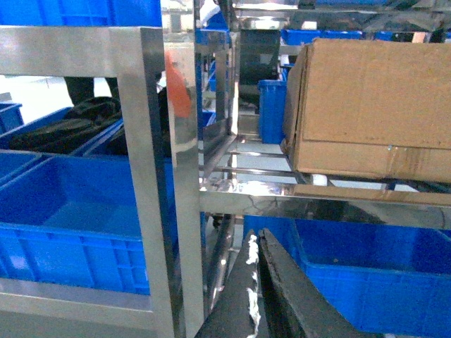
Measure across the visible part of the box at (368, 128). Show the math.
Physical size ≈ 20.1 cm
Opposite edges: (366, 177), (372, 40)
Size in the image = √((372 − 366)² + (177 − 40)²) = 137 px
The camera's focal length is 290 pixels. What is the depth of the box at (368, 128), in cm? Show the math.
Depth = focal length × physical size ÷ size in the image = 290 × 20.1 ÷ 137 = 42.5 cm
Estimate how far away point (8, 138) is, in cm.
105.6
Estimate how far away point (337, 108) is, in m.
0.426
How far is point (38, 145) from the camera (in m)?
1.038
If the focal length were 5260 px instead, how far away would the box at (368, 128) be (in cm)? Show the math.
Depth = focal length × physical size ÷ size in the image = 5260 × 20.1 ÷ 137 = 771.7 cm
